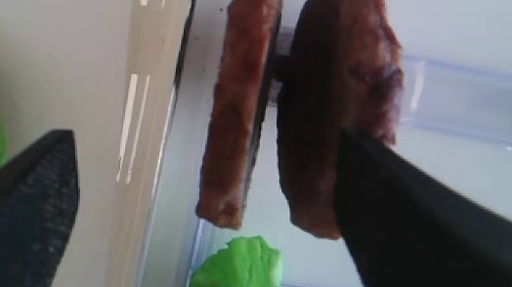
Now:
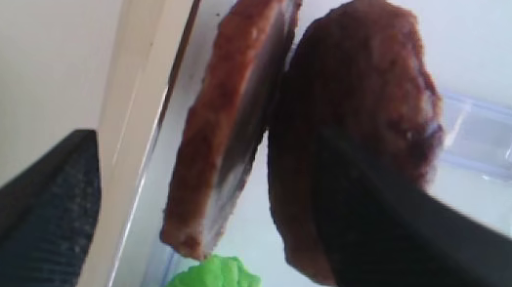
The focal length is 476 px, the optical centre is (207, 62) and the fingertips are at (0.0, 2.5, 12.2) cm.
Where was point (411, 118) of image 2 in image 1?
[369, 64]
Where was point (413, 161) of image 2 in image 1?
[374, 102]
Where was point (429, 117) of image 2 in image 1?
[387, 62]
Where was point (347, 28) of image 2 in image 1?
[325, 1]
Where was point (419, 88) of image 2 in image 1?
[378, 38]
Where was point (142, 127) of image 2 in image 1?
[159, 115]
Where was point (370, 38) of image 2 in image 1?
[340, 4]
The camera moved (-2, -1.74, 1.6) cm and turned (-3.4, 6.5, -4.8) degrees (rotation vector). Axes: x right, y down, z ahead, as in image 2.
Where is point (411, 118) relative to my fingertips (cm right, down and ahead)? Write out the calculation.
Same point in image 1: (369, 64)
Lens distortion: small
Without the rotation = (369, 64) rotated by (3.4, -6.5, 4.8) degrees = (311, 47)
Disparity in x = 311 - 411 = -100 px
Pixels from centre = 311 - 207 = 104 px
Depth = (focal length * move right - pixels from centre * move ahead) / disparity = (476 * (-2) - 104 * 1.6) / (-100) = (-952 - 166.4) / (-100) = -1118.4 / (-100) = 11.2 cm
Right of the camera = (x - centre x) * depth / focal length = (411 - 207) * 11.2 / 476 = 4.8 cm
Down from the camera = (y - centre y) * depth / focal length = (118 - 62) * 11.2 / 476 = 1.3 cm
From the fingertips = (right, down, depth) - fingertips = (4.8, 1.3, 11.2) - (0.0, 2.5, 12.2) = (4.8, -1.2, -1.0) cm
Between the fingers? maybe
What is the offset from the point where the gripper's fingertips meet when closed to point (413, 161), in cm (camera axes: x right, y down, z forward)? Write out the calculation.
Same point in image 1: (374, 102)
Lens distortion: small
Without the rotation = (374, 102) rotated by (3.4, -6.5, 4.8) degrees = (312, 84)
Disparity in x = 312 - 413 = -101 px
Pixels from centre = 312 - 207 = 105 px
Depth = (focal length * move right - pixels from centre * move ahead) / disparity = (476 * (-2) - 105 * 1.6) / (-101) = (-952 - 168) / (-101) = -1120 / (-101) = 11.1 cm
Right of the camera = (x - centre x) * depth / focal length = (413 - 207) * 11.1 / 476 = 4.8 cm
Down from the camera = (y - centre y) * depth / focal length = (161 - 62) * 11.1 / 476 = 2.3 cm
From the fingertips = (right, down, depth) - fingertips = (4.8, 2.3, 11.1) - (0.0, 2.5, 12.2) = (4.8, -0.2, -1.1) cm
Between the fingers? maybe
